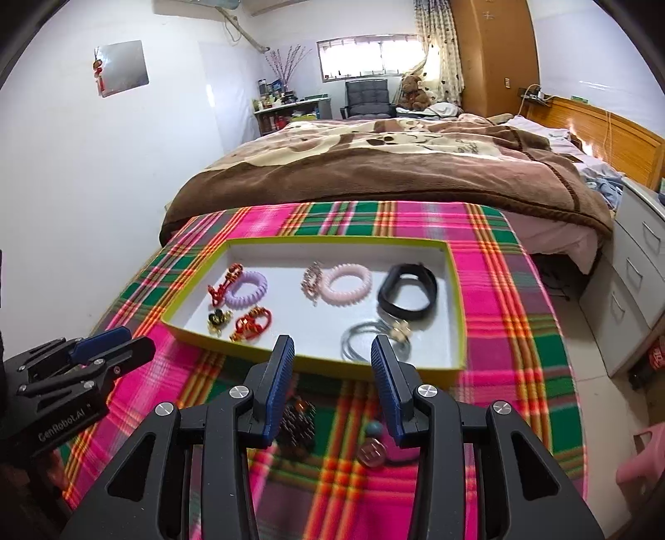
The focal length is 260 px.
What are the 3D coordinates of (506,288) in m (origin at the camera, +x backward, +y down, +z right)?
(-0.227, 0.010, 0.188)

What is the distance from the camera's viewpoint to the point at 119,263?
3.681 feet

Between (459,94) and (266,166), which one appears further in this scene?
(459,94)

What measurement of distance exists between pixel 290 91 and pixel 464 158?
2.44m

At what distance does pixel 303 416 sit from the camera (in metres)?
0.16

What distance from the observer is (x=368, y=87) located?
6.918ft

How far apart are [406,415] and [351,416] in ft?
0.37

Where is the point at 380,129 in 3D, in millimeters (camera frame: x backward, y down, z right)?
(-1188, -804, 269)

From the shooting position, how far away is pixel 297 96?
7.773 ft

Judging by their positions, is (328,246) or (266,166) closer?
(328,246)

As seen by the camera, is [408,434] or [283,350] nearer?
[408,434]

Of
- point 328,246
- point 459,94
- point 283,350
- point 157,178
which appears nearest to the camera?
point 283,350

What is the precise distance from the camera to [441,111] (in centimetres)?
192.3

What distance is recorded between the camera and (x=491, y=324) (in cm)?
20.0

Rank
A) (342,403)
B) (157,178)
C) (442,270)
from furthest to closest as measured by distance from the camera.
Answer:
(157,178)
(442,270)
(342,403)

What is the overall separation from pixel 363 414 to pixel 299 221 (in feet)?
1.01

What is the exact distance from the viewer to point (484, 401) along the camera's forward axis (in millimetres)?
150

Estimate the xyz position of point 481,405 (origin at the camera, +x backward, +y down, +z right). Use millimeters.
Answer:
(-149, 94, 113)

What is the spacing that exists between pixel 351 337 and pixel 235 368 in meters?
0.11

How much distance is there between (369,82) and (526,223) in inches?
95.91

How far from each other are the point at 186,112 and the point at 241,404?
2140 millimetres

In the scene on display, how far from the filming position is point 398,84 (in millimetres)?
2049

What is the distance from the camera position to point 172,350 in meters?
0.23
